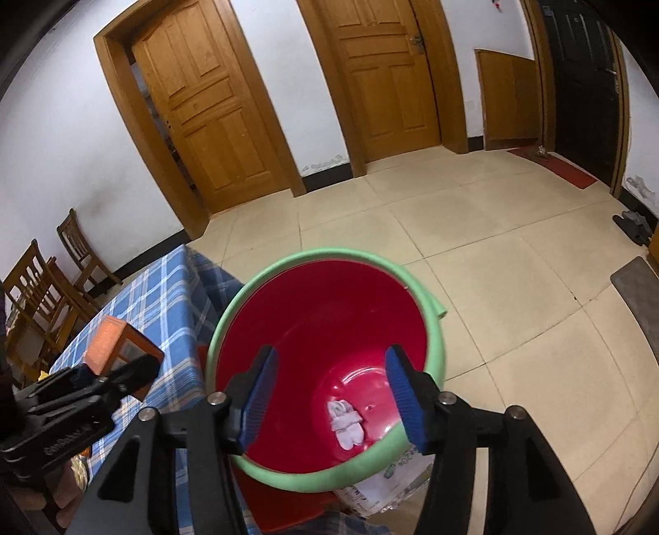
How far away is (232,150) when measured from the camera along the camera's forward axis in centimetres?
164.1

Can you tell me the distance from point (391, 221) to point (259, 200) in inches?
45.87

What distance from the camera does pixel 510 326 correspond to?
26.31 inches

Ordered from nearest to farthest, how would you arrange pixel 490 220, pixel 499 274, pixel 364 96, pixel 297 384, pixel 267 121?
pixel 297 384 < pixel 499 274 < pixel 490 220 < pixel 267 121 < pixel 364 96

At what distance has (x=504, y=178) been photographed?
1.263 meters

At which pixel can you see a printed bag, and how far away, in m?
(383,486), 0.290 m

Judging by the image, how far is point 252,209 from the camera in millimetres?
1822

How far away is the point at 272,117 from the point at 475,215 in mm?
1325

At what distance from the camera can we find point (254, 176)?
1.805m

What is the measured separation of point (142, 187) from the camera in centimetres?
140.3

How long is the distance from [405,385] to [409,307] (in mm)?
168

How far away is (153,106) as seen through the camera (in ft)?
4.137

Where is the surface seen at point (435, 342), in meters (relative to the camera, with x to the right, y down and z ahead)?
(0.077, 0.042, 0.172)

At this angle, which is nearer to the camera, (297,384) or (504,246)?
(297,384)

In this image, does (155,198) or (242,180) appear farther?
(242,180)

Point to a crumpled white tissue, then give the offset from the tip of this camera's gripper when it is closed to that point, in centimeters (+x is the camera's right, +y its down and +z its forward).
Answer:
[346,424], offset (2.5, 18.8, 23.6)

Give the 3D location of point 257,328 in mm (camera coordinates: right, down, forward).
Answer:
(-95, 55, 317)

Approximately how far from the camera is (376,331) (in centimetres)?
37.1

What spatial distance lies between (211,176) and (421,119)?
179.7 cm
